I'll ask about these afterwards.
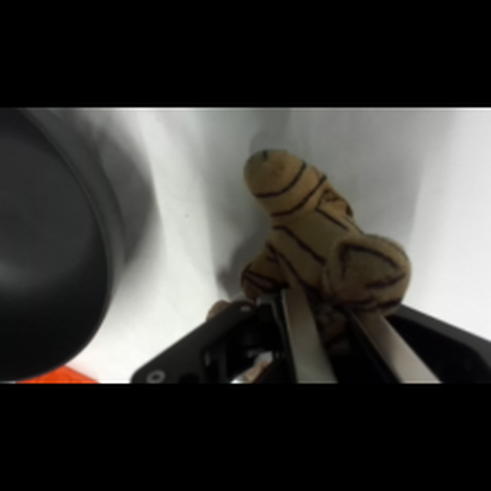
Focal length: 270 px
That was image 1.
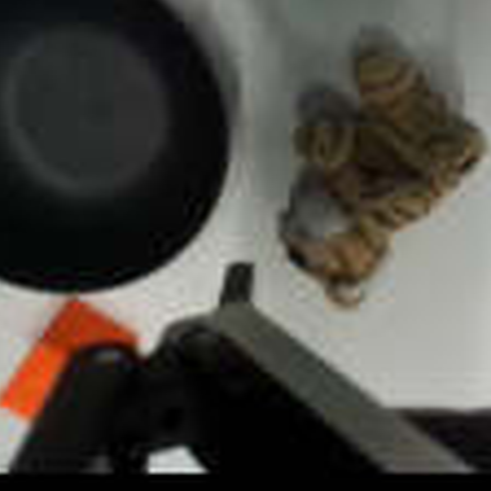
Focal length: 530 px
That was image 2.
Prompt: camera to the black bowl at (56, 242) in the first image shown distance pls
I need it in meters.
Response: 0.178

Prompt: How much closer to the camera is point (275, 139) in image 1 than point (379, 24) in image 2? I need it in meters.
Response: 0.132

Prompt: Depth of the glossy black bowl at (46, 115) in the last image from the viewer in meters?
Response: 0.316

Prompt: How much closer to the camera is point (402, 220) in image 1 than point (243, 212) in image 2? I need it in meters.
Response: 0.167

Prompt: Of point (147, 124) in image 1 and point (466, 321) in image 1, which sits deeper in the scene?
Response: point (466, 321) in image 1

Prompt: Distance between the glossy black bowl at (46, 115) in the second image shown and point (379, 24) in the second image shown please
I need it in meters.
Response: 0.200

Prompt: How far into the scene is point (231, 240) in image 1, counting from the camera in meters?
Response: 0.176

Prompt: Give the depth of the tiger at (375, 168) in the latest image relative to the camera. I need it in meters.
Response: 0.279

